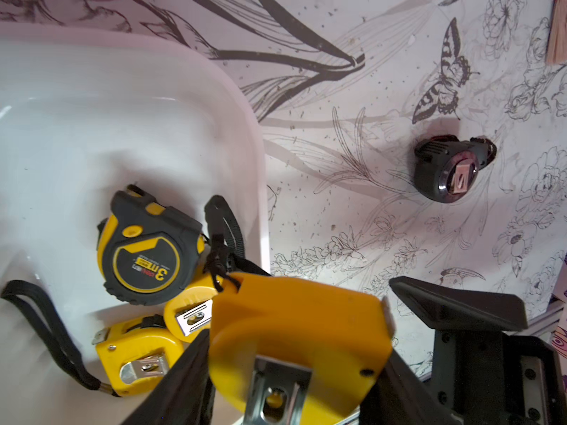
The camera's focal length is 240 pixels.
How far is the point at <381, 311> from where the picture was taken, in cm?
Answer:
About 7.0 centimetres from the camera.
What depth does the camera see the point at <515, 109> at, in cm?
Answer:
It's 26.3 centimetres away.
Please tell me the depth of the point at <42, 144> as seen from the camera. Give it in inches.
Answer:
Roughly 6.0 inches from the viewpoint.
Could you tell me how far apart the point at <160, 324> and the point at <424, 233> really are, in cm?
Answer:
About 28.6 centimetres apart.
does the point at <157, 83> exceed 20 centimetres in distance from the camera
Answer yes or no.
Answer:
no
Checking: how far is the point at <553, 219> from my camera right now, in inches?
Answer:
Looks like 14.3 inches.
